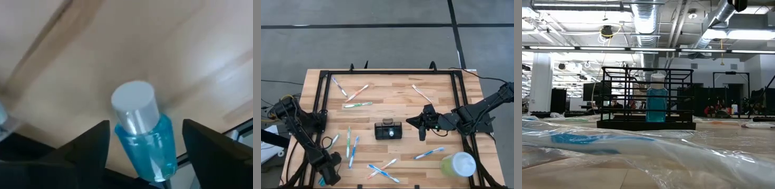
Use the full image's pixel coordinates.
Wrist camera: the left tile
fingers to the blue white-capped bottle at <143, 130> how far
Give it in metres. Leave out the unit. Answer: 0.020
